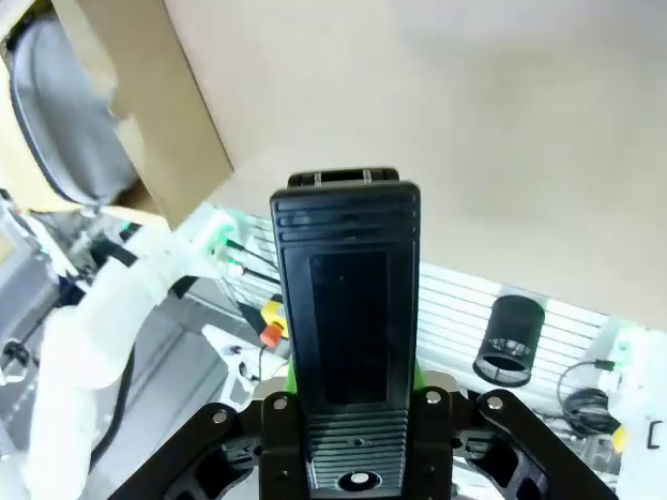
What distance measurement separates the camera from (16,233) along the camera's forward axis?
231.7 centimetres

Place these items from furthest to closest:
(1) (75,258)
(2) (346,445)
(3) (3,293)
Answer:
(3) (3,293) > (1) (75,258) > (2) (346,445)

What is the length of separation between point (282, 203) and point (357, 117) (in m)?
0.178

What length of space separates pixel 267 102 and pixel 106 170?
18.2 centimetres

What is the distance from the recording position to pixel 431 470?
0.079 metres

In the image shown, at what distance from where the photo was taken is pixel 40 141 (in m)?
0.272

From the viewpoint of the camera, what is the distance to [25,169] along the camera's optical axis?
379mm

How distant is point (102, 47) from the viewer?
209 millimetres

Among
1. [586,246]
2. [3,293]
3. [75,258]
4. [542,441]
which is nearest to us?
[542,441]

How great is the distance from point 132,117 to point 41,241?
7.120 ft

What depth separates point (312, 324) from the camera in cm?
10.0

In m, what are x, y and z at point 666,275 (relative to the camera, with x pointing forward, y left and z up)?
(0.197, -0.229, -0.016)

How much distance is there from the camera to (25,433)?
2.787 meters

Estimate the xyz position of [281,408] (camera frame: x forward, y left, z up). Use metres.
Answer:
(0.105, 0.015, -0.045)

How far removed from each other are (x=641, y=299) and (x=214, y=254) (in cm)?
63.5

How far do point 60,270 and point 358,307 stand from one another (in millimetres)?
2491

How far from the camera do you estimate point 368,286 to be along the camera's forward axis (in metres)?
0.095

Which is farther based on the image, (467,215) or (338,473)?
(467,215)

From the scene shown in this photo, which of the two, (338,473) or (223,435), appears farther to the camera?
(338,473)

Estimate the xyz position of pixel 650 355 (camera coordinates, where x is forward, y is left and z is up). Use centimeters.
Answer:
(34.7, -38.4, -12.6)

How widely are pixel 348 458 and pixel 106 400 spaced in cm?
57.7

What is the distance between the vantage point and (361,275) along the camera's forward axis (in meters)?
0.094

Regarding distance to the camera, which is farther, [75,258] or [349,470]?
[75,258]
